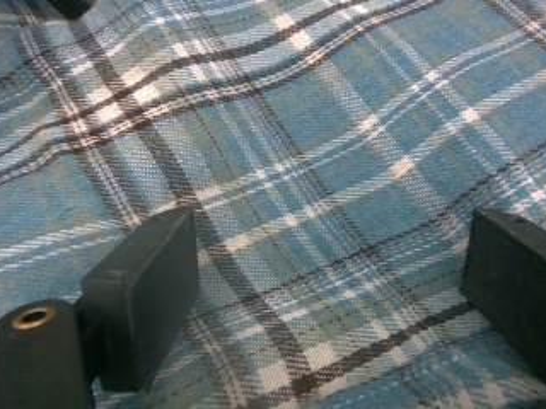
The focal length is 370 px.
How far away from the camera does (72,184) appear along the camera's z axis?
115 millimetres

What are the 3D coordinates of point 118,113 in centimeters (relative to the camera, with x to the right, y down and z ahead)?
(-5.0, -3.0, 12.5)

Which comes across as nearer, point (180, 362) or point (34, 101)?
point (180, 362)

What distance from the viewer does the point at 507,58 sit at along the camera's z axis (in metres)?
0.12

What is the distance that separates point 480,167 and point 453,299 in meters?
0.04

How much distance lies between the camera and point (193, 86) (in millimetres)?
128

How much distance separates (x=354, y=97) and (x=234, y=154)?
1.81 inches

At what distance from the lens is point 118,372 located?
6.4 cm

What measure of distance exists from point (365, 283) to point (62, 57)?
0.13m

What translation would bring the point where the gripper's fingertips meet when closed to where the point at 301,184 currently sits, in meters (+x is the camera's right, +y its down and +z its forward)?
(-0.007, -0.013, 0.008)

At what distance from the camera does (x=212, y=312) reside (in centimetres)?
10.2

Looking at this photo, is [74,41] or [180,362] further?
[74,41]

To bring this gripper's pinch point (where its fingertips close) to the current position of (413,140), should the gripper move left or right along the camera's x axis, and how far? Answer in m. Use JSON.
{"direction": "right", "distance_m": 0.030}

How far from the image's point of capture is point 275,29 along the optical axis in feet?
0.45

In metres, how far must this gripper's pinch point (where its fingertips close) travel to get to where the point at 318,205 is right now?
0.008

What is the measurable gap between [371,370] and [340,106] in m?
0.08

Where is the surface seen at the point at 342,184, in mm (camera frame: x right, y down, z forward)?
(23, -6, 119)

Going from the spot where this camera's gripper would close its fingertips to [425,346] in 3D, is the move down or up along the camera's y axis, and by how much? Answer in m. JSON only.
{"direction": "down", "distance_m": 0.032}

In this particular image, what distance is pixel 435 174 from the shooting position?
11.5cm

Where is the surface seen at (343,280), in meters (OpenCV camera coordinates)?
(0.021, 0.022, 0.108)

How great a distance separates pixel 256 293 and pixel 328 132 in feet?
0.19

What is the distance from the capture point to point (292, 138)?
12.5 centimetres

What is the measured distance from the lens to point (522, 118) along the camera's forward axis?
11.4 cm

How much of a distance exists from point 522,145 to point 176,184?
0.360 ft
